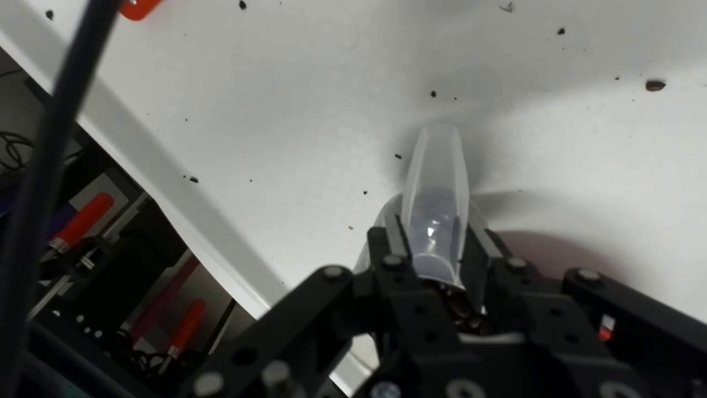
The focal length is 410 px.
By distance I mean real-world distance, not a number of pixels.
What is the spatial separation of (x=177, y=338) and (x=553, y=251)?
49.7cm

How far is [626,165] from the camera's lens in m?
0.231

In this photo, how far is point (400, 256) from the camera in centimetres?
13.1

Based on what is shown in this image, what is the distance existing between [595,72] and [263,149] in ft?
0.685

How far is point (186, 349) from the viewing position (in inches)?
22.03

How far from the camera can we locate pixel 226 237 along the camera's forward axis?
14.04 inches

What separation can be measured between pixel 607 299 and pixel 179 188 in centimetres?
30.7

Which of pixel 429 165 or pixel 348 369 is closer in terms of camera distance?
pixel 429 165

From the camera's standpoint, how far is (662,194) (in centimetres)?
23.6

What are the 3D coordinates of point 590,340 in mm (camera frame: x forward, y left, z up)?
(89, -52, -31)

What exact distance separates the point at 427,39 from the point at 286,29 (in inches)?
3.18

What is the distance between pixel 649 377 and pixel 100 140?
33.5 cm

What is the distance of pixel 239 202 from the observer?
0.335 m

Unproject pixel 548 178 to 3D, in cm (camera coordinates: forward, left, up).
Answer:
(24.9, -12.0, 1.3)

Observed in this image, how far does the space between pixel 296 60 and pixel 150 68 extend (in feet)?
0.352

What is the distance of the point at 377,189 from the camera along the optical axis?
0.289 m

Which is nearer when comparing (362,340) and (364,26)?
(364,26)

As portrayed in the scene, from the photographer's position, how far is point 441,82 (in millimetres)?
229

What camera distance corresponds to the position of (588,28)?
195 millimetres

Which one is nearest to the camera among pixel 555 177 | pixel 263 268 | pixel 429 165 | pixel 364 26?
pixel 429 165

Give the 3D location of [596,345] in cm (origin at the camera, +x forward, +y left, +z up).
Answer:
(8.8, -5.3, -3.2)

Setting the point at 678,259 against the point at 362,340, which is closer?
the point at 678,259

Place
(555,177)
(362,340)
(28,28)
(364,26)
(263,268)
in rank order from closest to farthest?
(364,26), (555,177), (28,28), (263,268), (362,340)
